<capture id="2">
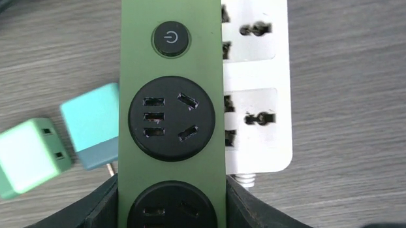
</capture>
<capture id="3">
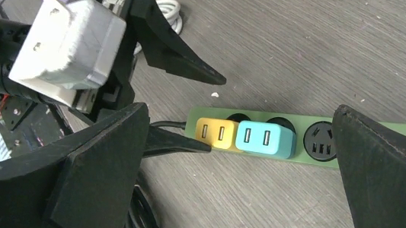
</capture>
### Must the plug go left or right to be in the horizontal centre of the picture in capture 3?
left

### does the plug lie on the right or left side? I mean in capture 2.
left

